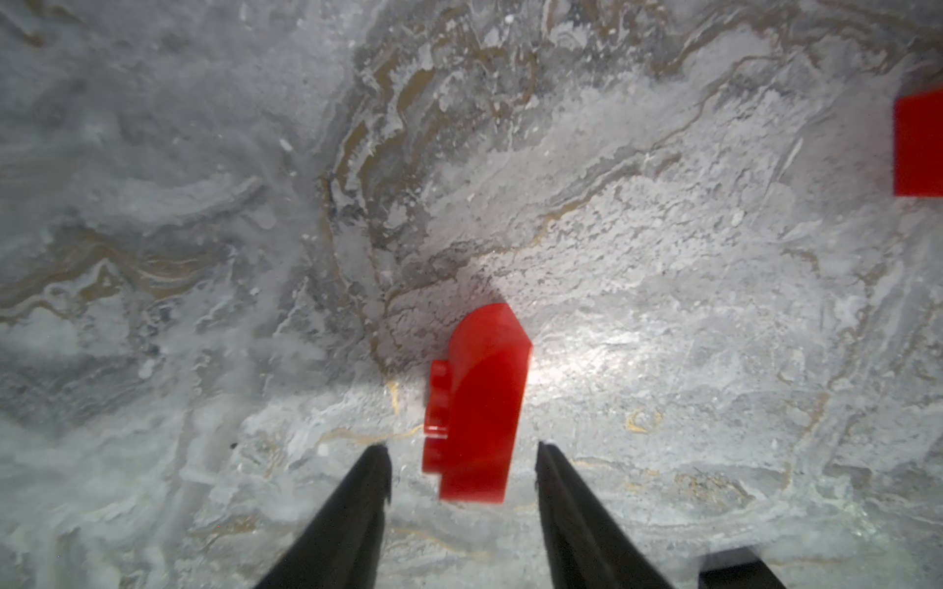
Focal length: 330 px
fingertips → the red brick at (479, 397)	0.025 m
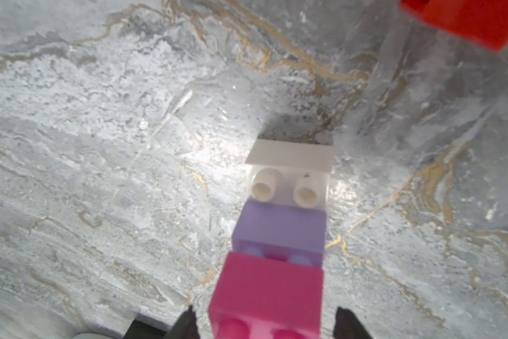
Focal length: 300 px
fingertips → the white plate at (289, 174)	0.047 m
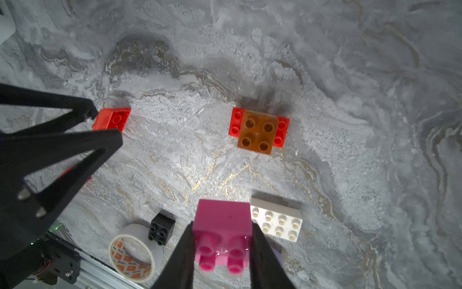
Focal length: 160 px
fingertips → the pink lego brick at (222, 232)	0.012 m
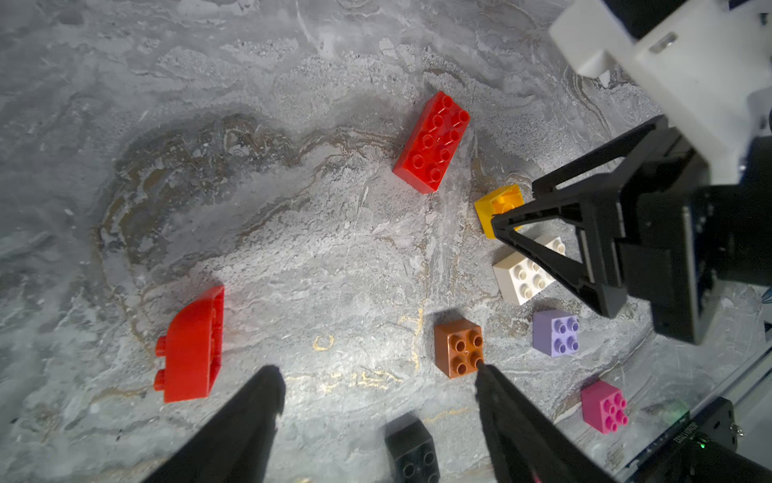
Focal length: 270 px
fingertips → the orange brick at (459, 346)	0.127 m
